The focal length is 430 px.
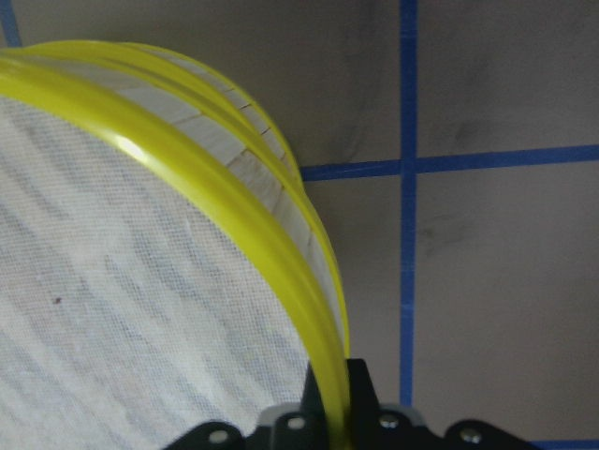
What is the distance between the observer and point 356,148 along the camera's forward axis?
0.901ft

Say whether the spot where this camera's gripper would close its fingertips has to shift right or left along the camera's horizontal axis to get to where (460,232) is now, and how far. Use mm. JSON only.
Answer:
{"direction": "right", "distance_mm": 93}

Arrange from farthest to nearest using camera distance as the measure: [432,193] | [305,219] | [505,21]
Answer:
1. [432,193]
2. [505,21]
3. [305,219]

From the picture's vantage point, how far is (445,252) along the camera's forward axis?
0.295 m

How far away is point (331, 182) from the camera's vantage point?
0.284m

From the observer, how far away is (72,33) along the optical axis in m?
0.262

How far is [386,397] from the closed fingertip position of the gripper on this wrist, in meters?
0.205

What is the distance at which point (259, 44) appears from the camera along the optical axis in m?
0.257

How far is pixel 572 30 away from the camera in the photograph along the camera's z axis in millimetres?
243

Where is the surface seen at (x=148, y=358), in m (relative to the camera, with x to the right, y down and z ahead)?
(-0.058, 0.050, 0.159)

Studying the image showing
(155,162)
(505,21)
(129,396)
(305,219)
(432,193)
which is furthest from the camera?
(432,193)

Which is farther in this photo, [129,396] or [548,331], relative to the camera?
[548,331]

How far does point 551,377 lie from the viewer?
324mm

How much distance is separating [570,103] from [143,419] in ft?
0.920

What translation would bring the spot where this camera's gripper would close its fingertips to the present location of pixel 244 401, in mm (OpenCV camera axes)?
(-34, 8, 4)

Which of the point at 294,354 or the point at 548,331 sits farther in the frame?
the point at 548,331

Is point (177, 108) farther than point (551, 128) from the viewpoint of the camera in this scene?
No

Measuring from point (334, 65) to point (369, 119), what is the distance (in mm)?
39

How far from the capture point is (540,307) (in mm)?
305

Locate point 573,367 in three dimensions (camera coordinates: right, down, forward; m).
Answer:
(0.200, 0.108, 0.320)

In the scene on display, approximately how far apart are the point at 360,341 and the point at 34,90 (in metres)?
0.280

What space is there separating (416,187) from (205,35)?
6.32 inches

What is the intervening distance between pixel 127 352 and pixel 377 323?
0.659 feet

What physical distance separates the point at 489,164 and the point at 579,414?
8.65 inches

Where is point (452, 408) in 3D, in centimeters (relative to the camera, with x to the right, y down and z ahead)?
(11.6, 14.7, 34.1)

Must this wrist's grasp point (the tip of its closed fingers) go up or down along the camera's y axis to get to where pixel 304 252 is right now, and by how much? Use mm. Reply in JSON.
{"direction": "up", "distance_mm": 52}

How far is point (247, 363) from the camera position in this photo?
0.156 meters
